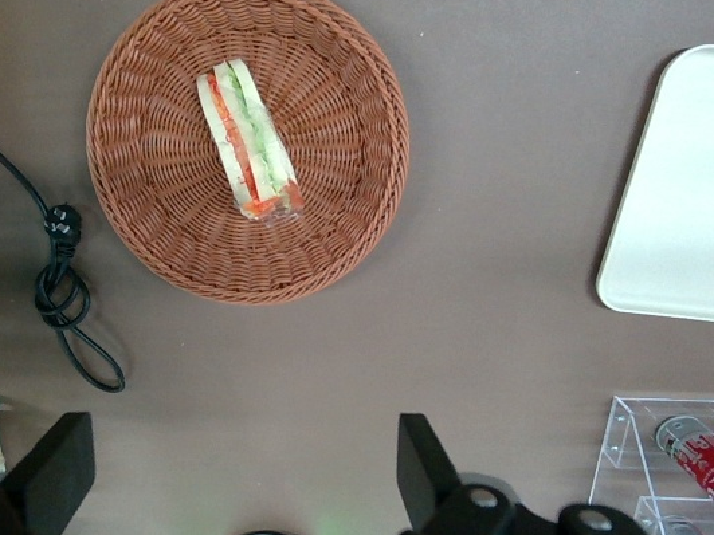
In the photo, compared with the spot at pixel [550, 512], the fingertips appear higher.
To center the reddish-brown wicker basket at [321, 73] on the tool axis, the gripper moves 45 mm right and 166 mm up.
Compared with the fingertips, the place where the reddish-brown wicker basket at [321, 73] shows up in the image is higher.
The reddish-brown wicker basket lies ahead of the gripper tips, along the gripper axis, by 352 mm.
